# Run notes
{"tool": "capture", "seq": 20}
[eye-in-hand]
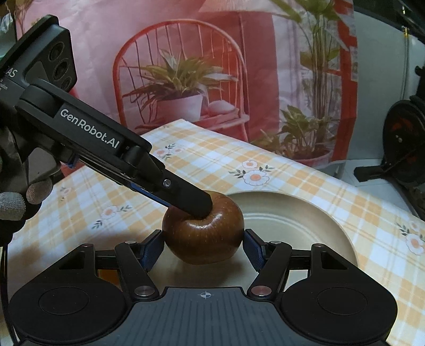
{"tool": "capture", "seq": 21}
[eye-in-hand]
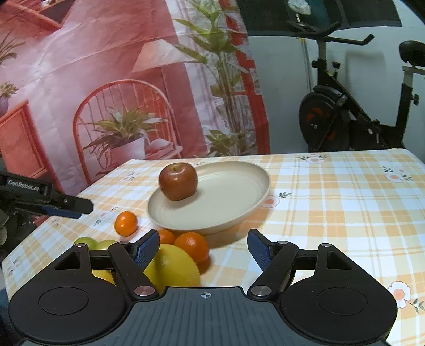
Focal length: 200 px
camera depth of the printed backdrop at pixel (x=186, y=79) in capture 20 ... 52.7 centimetres
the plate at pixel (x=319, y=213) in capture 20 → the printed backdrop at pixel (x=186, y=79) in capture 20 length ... 51.5 centimetres
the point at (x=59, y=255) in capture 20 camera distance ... 22.0 centimetres
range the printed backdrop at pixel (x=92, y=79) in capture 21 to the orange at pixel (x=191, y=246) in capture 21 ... 71.1 centimetres
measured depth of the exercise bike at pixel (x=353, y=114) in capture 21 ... 82.0 centimetres
